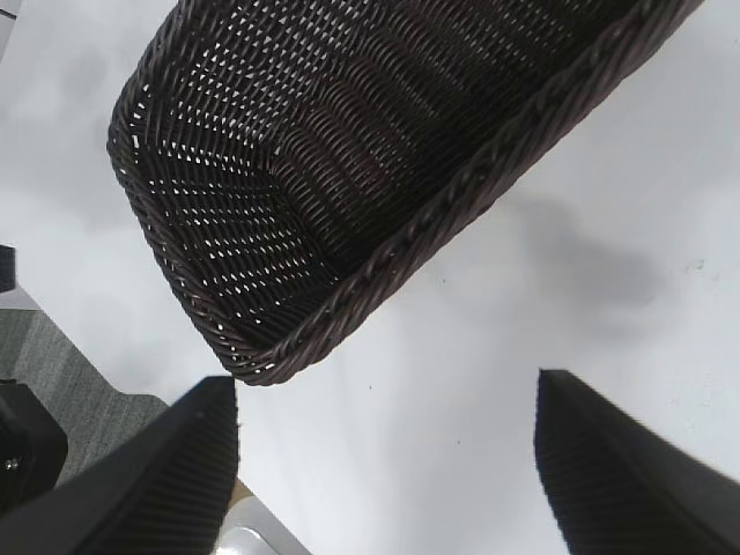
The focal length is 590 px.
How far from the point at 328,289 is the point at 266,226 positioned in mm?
56

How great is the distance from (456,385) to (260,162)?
19.5 centimetres

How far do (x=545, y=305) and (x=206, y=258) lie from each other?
17.6 cm

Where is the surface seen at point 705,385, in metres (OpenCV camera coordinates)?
(0.145, 0.053, 0.261)

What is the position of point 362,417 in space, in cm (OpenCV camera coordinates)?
(-0.7, 8.8, 34.1)

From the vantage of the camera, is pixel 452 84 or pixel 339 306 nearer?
pixel 339 306

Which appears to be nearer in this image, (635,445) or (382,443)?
(635,445)

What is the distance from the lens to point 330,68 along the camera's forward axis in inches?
14.87

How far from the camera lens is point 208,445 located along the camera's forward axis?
10.5cm

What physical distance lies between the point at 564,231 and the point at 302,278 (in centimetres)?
14.7

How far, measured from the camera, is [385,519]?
1.066ft

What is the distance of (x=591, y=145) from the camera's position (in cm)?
30.3

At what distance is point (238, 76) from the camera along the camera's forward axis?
14.21 inches

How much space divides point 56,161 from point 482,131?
392mm

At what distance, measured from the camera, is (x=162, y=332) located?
1.415 ft

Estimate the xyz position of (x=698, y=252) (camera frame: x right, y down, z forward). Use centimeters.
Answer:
(14.7, -0.6, 27.2)

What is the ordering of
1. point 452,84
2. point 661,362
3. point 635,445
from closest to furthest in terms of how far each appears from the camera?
point 635,445 → point 661,362 → point 452,84

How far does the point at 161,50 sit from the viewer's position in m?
0.33

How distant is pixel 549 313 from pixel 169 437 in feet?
0.78

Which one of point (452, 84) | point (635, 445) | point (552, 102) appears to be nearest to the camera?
point (635, 445)

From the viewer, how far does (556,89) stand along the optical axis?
21.0 centimetres

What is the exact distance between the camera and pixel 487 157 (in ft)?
0.72

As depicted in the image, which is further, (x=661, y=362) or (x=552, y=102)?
(x=661, y=362)
